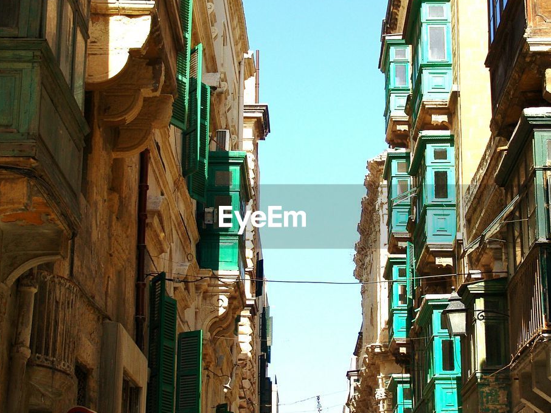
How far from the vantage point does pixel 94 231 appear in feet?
46.2

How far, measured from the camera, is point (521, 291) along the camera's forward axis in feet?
53.3

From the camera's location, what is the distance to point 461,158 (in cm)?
2771

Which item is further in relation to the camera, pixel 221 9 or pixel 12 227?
pixel 221 9

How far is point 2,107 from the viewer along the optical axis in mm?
8809

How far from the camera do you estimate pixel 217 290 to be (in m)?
27.8

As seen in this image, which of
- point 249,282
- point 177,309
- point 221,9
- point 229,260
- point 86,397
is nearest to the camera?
point 86,397

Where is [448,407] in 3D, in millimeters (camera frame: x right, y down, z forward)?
(4032, 4687, 25442)

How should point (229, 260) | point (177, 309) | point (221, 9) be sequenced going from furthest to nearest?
point (221, 9) > point (229, 260) > point (177, 309)

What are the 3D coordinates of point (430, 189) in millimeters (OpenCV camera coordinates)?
(4077, -457, 28816)

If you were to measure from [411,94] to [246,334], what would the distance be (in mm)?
20216

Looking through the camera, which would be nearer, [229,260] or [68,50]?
[68,50]

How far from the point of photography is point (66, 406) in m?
12.4

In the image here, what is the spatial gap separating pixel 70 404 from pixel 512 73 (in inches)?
310

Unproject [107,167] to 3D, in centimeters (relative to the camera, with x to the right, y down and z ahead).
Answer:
(-228, -53, 1507)

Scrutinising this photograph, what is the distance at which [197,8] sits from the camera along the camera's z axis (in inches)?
1011

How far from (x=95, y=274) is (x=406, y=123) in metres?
25.0

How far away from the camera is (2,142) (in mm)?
8656

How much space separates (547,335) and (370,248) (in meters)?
39.8

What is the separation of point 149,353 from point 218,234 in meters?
9.97

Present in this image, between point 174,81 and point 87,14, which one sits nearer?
point 87,14

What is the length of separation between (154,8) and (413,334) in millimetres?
21401

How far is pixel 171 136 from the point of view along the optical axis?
22.1 metres
